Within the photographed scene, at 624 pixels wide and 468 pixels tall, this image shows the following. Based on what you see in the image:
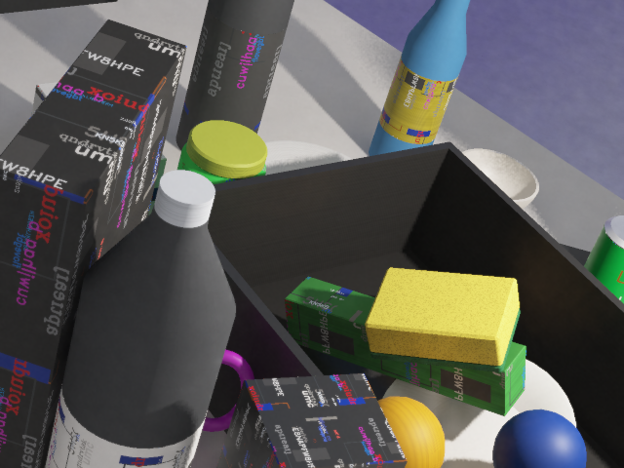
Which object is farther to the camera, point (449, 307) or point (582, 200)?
point (582, 200)

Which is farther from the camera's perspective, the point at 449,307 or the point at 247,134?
the point at 247,134

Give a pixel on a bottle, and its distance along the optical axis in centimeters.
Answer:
(147, 340), 72.5 centimeters

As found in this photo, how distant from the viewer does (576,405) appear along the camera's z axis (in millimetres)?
1124

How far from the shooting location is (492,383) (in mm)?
993

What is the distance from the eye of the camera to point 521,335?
1.164m

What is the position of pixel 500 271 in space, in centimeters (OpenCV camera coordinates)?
(16.4, 3.3, 117.0)

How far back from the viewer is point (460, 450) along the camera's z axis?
1.025m

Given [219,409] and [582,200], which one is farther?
[582,200]

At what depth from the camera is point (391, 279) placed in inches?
40.37

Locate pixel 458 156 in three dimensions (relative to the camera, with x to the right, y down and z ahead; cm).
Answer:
(13.0, -6.9, 118.9)

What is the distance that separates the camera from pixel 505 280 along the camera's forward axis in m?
1.002

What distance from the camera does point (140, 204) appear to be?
35.28 inches

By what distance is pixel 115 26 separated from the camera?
0.859 m

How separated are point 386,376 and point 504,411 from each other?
0.138 m

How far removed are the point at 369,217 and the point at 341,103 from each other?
0.286m

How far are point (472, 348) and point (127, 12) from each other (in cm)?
69.0

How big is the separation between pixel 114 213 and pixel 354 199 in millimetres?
389
